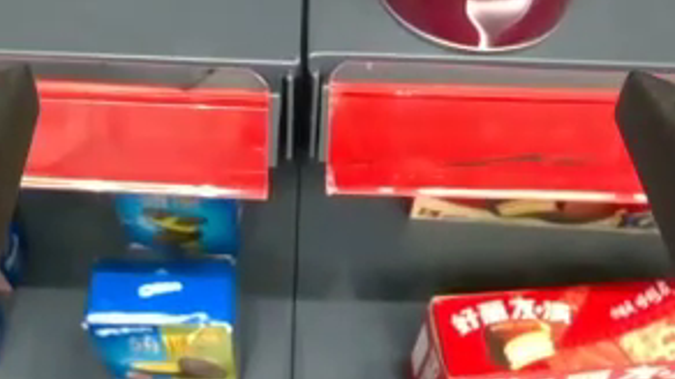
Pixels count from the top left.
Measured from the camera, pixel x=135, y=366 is 51.9 cm away.
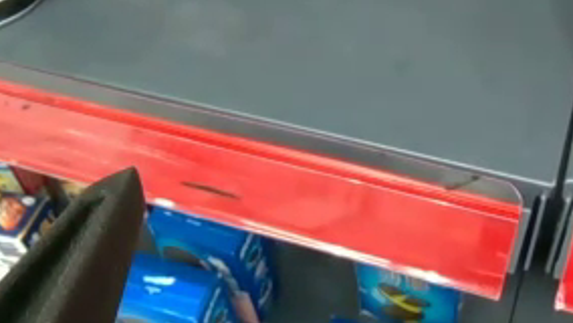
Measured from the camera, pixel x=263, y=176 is 26.8 cm away.
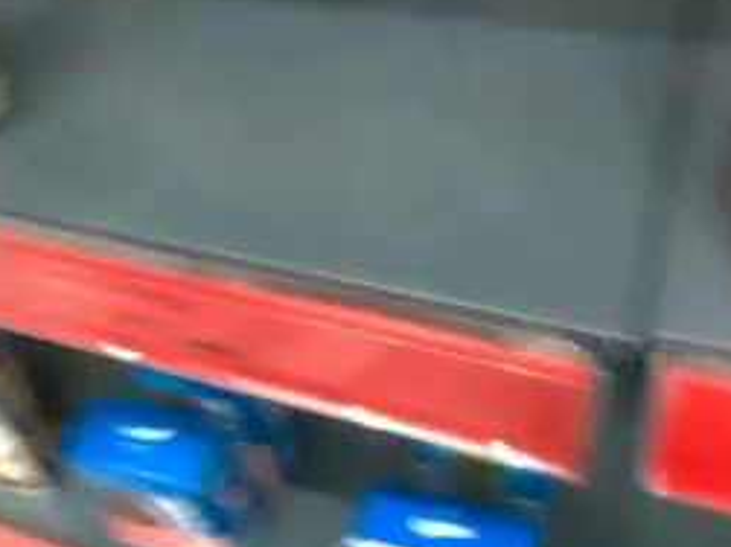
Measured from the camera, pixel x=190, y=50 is 39.2 cm away.
